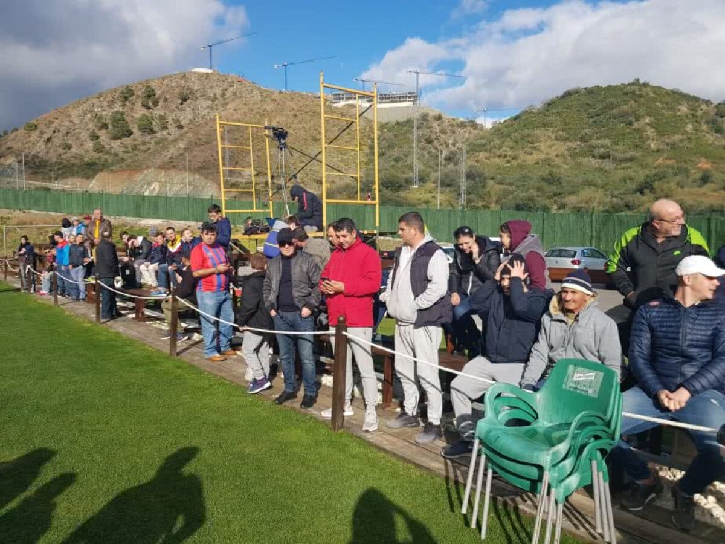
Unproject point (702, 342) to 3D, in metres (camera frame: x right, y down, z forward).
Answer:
(2.32, 0.48, 4.18)

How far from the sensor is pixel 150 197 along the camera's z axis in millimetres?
46938

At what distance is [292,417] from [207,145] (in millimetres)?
67078

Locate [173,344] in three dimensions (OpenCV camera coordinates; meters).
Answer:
(-2.74, 1.05, 8.89)

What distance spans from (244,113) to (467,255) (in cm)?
7262

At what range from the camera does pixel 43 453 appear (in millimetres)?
5305

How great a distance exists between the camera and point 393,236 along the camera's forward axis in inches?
1486

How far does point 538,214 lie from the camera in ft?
116

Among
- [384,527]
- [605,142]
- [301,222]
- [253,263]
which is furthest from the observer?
[605,142]

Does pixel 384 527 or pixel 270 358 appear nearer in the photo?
pixel 384 527

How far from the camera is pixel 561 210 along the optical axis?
4553 cm

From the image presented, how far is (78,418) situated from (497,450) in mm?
4541

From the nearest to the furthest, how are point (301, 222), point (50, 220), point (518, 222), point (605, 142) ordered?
point (518, 222) → point (301, 222) → point (50, 220) → point (605, 142)

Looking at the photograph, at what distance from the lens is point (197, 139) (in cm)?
7069

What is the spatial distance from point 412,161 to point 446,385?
2424 inches

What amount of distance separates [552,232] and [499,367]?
31463mm

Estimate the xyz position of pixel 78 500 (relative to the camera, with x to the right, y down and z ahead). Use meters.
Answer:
(-2.06, 1.66, 4.46)

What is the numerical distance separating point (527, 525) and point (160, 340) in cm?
753

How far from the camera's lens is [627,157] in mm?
56906

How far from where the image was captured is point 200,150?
67562mm

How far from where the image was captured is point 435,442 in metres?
5.42

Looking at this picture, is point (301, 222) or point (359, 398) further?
point (301, 222)

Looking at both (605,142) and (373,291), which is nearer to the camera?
(373,291)
